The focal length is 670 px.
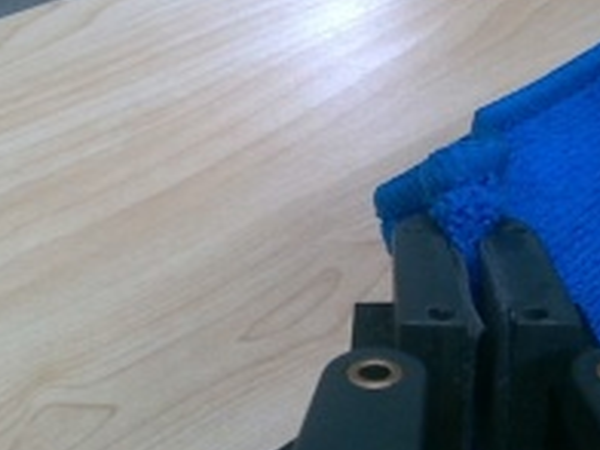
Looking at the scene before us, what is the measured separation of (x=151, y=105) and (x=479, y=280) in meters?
0.191

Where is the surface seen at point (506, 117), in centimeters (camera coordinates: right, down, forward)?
(3.8, -2.0, 11.9)

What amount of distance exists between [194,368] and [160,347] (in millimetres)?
12

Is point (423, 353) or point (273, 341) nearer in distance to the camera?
point (423, 353)

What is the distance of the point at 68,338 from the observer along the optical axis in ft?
0.658

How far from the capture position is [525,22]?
0.281 m

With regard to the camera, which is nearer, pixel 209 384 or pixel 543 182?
pixel 543 182

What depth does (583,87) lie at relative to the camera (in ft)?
0.418

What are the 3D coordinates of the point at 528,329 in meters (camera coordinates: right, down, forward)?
(0.026, 0.012, 0.074)

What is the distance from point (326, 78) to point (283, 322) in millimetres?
110

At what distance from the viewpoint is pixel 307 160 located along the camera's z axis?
0.237 m

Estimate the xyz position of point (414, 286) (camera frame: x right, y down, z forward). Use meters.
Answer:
(0.015, 0.008, 0.084)

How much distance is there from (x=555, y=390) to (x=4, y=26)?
285mm

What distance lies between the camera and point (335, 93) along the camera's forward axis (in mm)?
258

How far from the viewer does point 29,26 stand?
0.292 metres

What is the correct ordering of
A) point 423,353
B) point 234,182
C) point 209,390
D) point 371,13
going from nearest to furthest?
point 423,353, point 209,390, point 234,182, point 371,13

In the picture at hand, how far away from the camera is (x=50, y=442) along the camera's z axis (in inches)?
7.16

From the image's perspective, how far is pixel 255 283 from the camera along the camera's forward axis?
0.681ft

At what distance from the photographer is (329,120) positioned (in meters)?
0.249

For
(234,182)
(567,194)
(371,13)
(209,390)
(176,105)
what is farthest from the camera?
(371,13)

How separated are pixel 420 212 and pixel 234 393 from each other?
0.098 m

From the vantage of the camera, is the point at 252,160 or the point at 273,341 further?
the point at 252,160

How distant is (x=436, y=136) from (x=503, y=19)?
0.263 ft
